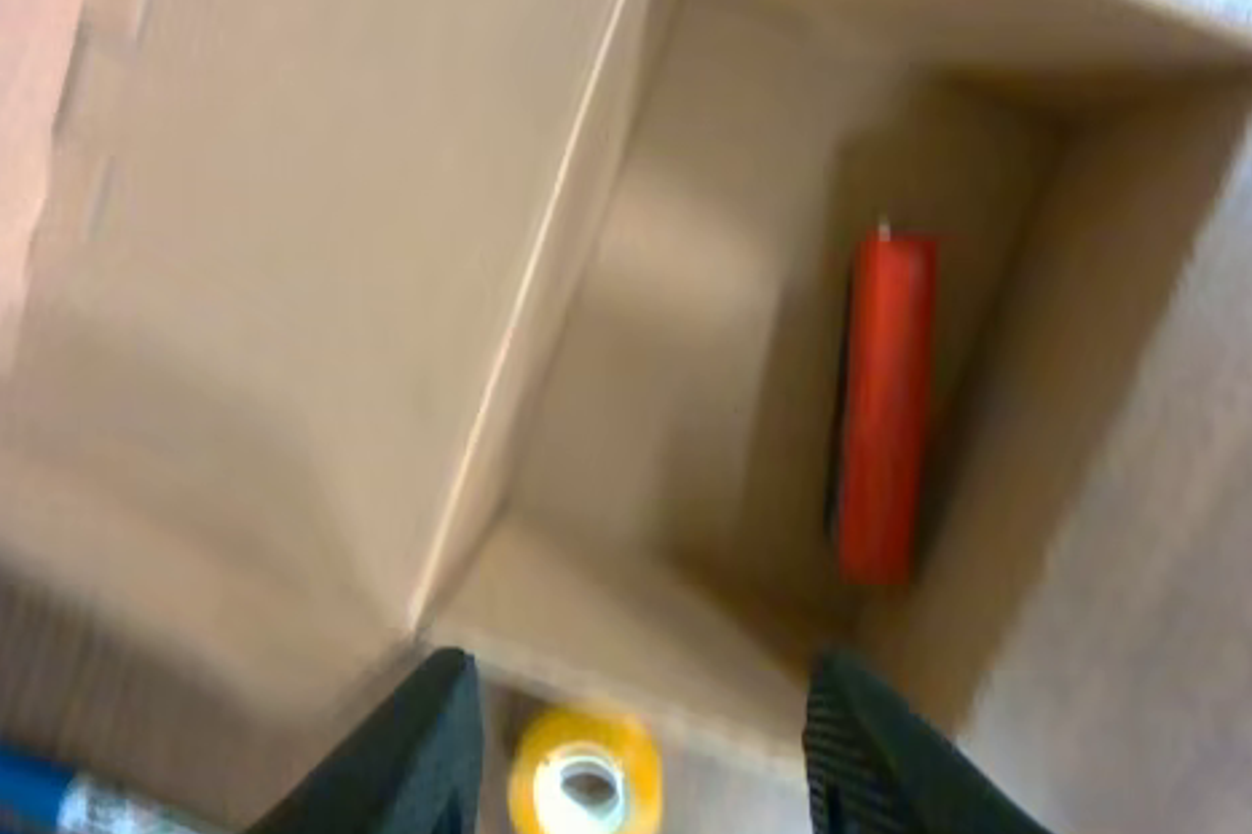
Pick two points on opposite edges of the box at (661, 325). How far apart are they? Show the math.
True size ≈ 25.7 cm
Opposite edges: (75, 53), (1060, 510)
Apparent size = √((1060 − 75)² + (510 − 53)²) = 1086 px
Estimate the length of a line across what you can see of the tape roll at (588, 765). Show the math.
True size ≈ 5.3 cm
Opposite edges: (510, 785), (660, 785)
Apparent size = 660 − 510 = 150 px
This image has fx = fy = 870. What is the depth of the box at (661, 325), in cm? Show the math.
Depth = focal length × true size / apparent size = 870 × 25.7 / 1086 = 20.6 cm
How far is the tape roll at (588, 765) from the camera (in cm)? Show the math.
Depth = focal length × true size / apparent size = 870 × 5.3 / 150 = 30.7 cm
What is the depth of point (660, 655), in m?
0.233
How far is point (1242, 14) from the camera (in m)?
0.267
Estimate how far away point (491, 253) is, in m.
0.191
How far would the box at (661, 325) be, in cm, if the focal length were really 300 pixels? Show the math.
Depth = focal length × true size / apparent size = 300 × 25.7 / 1086 = 7.1 cm
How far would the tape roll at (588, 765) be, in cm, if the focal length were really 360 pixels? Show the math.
Depth = focal length × true size / apparent size = 360 × 5.3 / 150 = 12.7 cm
